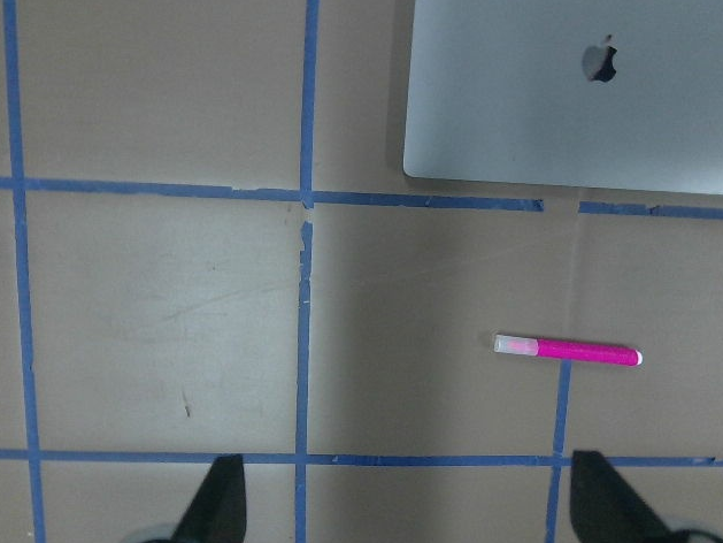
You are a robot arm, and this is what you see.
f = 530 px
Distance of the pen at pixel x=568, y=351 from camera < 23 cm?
no
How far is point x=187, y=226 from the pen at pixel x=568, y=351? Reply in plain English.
Estimated: 35.1 cm.
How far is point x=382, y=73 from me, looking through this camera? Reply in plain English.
That's 44.0 cm.
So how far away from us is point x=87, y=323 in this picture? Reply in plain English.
It's 46.5 cm away.
